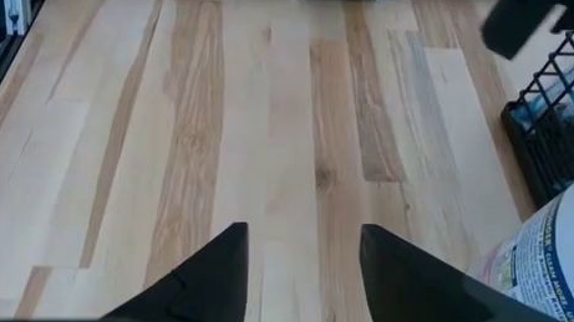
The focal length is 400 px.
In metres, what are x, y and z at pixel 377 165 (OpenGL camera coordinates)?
(0.082, -0.005, -0.374)

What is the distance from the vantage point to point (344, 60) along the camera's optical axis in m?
0.452

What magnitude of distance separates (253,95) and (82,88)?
0.570 ft

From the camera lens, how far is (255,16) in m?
0.484

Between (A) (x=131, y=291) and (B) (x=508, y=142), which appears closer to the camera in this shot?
(A) (x=131, y=291)

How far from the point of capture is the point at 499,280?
0.194 meters

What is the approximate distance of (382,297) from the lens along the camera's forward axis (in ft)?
0.293

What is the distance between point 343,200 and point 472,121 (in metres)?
0.168

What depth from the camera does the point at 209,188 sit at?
0.348m

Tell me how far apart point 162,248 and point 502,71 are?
40.2 centimetres

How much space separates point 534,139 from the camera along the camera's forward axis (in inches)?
15.04

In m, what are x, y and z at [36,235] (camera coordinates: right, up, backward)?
(-0.201, -0.060, -0.312)

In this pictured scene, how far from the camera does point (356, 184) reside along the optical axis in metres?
0.361

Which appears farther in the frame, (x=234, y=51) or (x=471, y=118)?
(x=234, y=51)

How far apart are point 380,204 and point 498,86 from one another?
0.209 meters

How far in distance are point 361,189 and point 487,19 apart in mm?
195

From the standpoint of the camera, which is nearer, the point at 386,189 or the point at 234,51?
the point at 386,189

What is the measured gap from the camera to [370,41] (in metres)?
0.472

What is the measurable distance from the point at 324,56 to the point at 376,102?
0.271 ft

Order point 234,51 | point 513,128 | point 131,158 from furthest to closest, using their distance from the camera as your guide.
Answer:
point 234,51 > point 513,128 > point 131,158

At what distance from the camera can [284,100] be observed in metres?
0.412

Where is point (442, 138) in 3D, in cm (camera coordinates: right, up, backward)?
(15.0, 2.2, -39.9)

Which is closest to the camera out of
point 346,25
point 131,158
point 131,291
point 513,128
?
point 131,291
